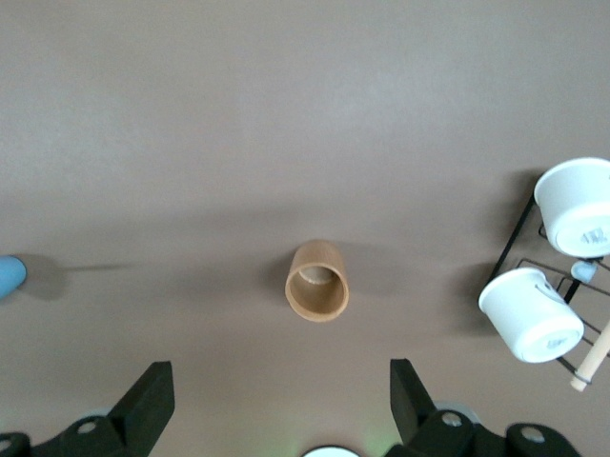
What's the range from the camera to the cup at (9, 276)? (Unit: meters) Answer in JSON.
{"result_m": 0.58}
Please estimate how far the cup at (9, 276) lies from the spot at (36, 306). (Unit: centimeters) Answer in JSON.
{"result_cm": 8}
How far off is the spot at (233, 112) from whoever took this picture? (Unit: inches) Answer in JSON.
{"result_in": 22}
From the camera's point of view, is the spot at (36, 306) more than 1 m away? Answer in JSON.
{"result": false}
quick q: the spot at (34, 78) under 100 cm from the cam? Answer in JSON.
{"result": true}
